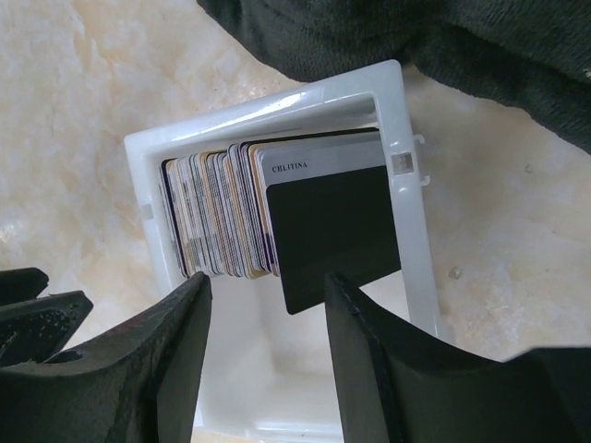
Give me the depth of the spot at pixel 126,219. A rough figure will do. Reply in plain English. Answer: The image puts the spot at pixel 126,219 at a depth of 11 inches.
which is nearer, the spot at pixel 337,314 or the spot at pixel 432,70
Reply in plain English. Answer: Of the spot at pixel 337,314 and the spot at pixel 432,70, the shallower in depth is the spot at pixel 337,314.
Distance of the spot at pixel 572,306 from the lens? A rough figure will do. Reply in plain English. Answer: Looking through the camera, the spot at pixel 572,306 is about 8 inches away.
I'm trying to figure out if the spot at pixel 187,348 or the spot at pixel 175,245 is closer to the camera. Which? Reply in plain English. Answer: Comparing the spot at pixel 187,348 and the spot at pixel 175,245, the smaller distance from the camera belongs to the spot at pixel 187,348.
Estimate the distance between the camera and the spot at pixel 404,69. A rough figure will do. Reply in plain English. Answer: Relative to the camera, the spot at pixel 404,69 sits at a depth of 8 inches.
